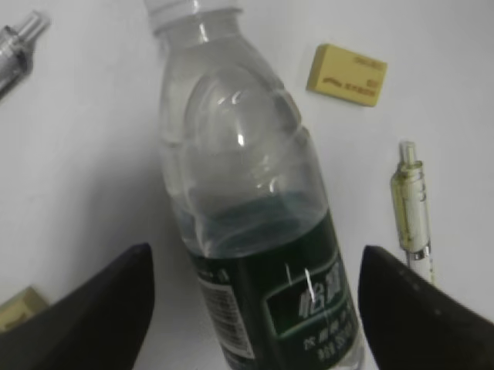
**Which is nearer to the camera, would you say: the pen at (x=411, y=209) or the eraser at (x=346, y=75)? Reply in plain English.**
The eraser is in front.

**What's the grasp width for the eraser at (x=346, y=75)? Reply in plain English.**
Around 20 mm across.

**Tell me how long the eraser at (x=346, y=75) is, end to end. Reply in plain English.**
About 32 mm.

